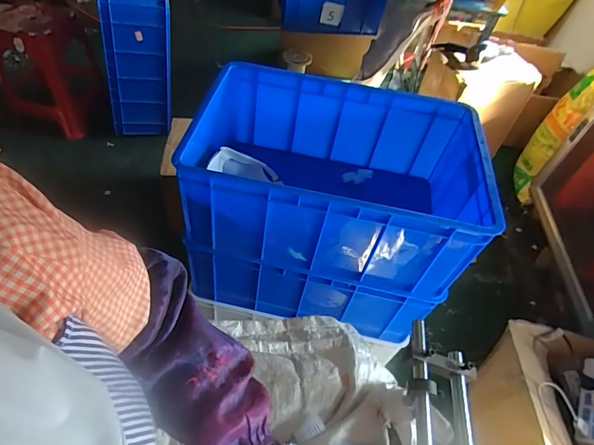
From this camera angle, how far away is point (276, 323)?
68.2 cm

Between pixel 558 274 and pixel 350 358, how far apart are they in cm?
125.6

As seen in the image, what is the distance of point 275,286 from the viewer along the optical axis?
3.340 feet

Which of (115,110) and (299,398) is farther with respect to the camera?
(115,110)

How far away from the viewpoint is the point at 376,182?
3.689 ft

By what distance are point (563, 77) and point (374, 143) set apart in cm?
185.3

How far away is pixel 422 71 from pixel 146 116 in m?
1.348

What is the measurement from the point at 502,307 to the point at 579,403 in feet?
1.497

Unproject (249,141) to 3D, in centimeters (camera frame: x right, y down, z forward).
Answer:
(-14.3, -23.9, 116.8)

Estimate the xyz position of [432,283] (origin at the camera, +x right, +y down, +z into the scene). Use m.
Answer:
(0.290, 0.131, 0.887)

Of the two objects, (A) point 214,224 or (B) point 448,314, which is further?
(B) point 448,314

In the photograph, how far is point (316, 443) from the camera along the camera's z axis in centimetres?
53.5

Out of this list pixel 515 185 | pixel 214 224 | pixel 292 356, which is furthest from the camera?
pixel 515 185

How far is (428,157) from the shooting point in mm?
1116

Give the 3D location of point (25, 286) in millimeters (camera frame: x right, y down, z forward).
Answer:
(-153, 36, 213)

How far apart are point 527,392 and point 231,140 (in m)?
1.015

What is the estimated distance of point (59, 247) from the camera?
0.791 feet

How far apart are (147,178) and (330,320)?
4.702 ft

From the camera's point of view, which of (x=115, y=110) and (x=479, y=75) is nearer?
(x=479, y=75)

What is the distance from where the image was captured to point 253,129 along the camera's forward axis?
1.139 metres

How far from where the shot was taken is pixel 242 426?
0.344 meters

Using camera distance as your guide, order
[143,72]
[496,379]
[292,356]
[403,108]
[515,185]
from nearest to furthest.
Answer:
[292,356] → [403,108] → [496,379] → [143,72] → [515,185]

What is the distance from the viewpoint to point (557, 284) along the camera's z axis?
1.525m
